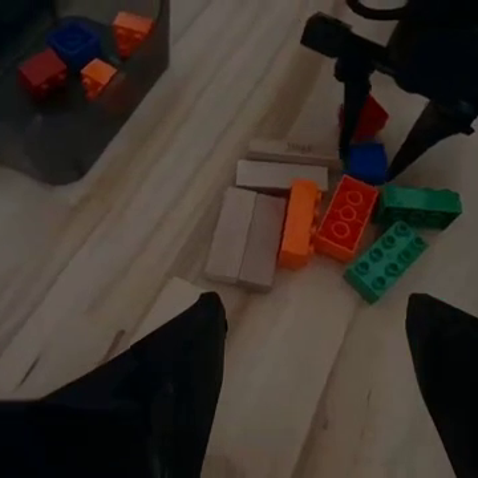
**If a plate must go to the left of both the plain tan wooden block near <268, 217> and the green brick near <375, 271> in the image, which one must it go beside, the plain tan wooden block near <268, 217> or the green brick near <375, 271>?**
the plain tan wooden block

**With the camera looking straight north, which compass direction, west or east, leads from the plain tan wooden block near <268, 217> toward the green brick near <375, 271>?**
east

